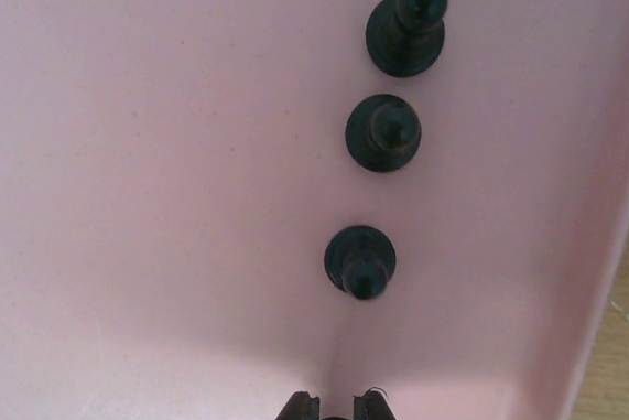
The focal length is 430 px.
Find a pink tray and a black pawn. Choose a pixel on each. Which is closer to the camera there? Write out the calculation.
Pink tray: pixel (173, 181), depth ≈ 9.6 cm
Black pawn: pixel (405, 28), depth ≈ 7.4 cm
Depths: 7.4 < 9.6
Closer to the camera: black pawn
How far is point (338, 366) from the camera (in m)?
0.105
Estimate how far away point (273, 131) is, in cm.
9.3
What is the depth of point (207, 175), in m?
0.095
